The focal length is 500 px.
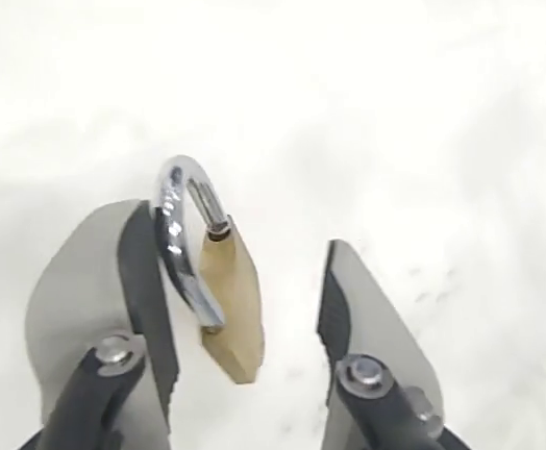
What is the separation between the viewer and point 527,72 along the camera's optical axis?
0.287 metres

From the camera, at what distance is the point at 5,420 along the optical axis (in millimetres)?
146

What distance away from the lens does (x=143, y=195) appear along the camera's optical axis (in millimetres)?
168

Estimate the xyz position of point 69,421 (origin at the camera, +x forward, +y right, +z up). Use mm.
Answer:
(69, -29, -28)

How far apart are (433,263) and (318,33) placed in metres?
0.122

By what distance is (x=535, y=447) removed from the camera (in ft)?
1.062

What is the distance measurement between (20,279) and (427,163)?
18.5cm

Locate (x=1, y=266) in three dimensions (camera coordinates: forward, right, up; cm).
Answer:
(14.4, -8.1, -1.2)

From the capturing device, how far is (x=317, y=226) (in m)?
0.208

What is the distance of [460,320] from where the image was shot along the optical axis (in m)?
0.264

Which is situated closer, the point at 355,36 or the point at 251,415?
the point at 251,415

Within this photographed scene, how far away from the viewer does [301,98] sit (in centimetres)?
20.2

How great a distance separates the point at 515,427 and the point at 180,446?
0.231 meters

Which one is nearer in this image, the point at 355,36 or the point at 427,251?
the point at 355,36

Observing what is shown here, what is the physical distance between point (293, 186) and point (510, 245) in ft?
0.511

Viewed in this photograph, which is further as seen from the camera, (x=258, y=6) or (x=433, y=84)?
(x=433, y=84)

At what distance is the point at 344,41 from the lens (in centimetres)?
21.2

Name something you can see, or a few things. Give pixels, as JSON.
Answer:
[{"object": "brass padlock", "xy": [238, 318]}]
